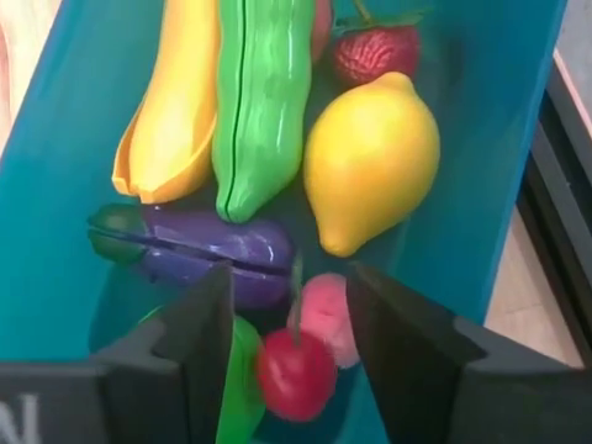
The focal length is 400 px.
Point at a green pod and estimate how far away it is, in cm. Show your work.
Pixel: (259, 100)
Edges: (217, 108), (304, 112)
Span in pixels = √((304 − 217)² + (112 − 108)²) = 87 px
Actual span ≈ 2.9 cm
Depth = focal length × actual span ÷ span in pixels = 400 × 2.9 ÷ 87 = 13.3 cm
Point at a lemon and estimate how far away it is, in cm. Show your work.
Pixel: (370, 160)
Edges: (308, 200), (433, 116)
Span in pixels = √((433 − 308)² + (200 − 116)²) = 151 px
Actual span ≈ 4.7 cm
Depth = focal length × actual span ÷ span in pixels = 400 × 4.7 ÷ 151 = 12.5 cm
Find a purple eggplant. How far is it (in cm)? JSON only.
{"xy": [210, 247], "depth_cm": 13.0}
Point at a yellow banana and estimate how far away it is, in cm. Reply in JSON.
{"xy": [175, 105], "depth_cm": 13.0}
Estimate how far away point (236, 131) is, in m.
0.129
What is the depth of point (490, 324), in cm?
15.1
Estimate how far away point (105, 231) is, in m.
0.137
